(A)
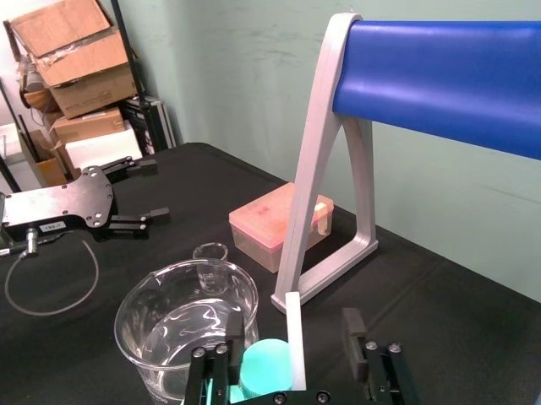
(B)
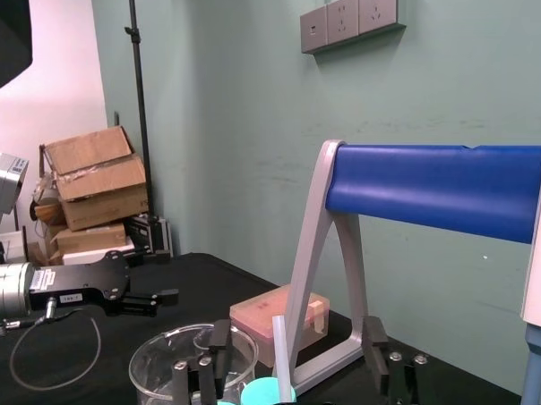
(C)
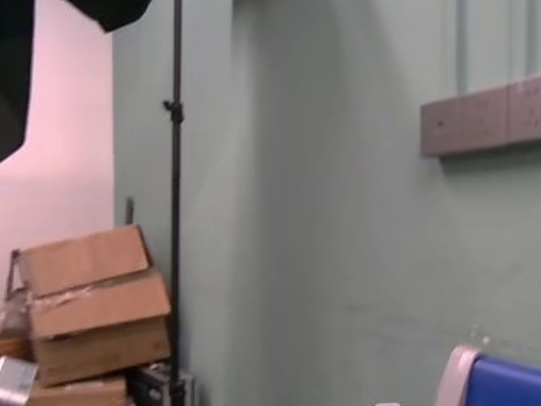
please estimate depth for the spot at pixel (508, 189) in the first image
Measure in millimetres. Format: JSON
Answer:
{"estimate_mm": 565}
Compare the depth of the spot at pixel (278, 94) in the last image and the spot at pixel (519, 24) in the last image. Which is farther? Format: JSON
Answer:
{"estimate": "spot at pixel (278, 94) in the last image"}
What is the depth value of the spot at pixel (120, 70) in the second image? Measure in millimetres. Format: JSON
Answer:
{"estimate_mm": 2071}
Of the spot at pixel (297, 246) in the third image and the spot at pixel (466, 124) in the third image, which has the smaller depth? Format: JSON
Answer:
{"estimate": "spot at pixel (466, 124) in the third image"}
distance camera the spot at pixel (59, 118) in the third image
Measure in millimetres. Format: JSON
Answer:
{"estimate_mm": 2608}
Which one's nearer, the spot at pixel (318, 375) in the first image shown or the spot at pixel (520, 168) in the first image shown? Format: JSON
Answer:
{"estimate": "spot at pixel (318, 375) in the first image shown"}
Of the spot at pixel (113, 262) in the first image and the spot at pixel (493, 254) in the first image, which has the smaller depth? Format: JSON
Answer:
{"estimate": "spot at pixel (113, 262) in the first image"}
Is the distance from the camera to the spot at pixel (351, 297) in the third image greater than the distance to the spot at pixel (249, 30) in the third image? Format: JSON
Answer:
{"estimate": false}
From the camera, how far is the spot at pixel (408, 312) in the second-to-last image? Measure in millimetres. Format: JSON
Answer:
{"estimate_mm": 761}
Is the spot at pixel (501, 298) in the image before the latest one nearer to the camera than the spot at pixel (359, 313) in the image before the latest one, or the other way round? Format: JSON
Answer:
{"estimate": "spot at pixel (359, 313) in the image before the latest one"}
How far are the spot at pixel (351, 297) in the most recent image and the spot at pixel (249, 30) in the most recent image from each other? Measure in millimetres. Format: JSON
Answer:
{"estimate_mm": 780}
